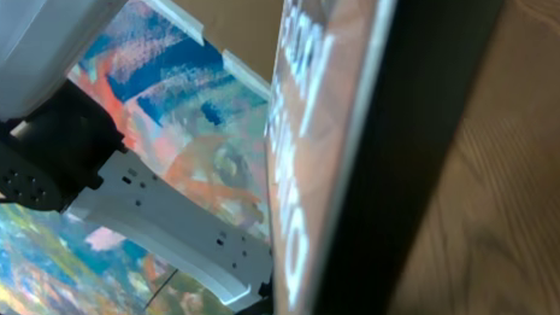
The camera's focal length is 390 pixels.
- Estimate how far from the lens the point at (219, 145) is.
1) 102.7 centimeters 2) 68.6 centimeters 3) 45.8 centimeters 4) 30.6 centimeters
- 1)
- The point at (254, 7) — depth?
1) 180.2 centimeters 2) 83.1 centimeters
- 2)
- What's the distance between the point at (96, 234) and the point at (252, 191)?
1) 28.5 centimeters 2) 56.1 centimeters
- 2)
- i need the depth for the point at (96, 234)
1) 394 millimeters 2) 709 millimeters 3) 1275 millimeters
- 3)
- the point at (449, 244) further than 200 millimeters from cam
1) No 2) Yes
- 2)
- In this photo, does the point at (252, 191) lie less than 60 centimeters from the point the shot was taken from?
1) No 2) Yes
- 1)
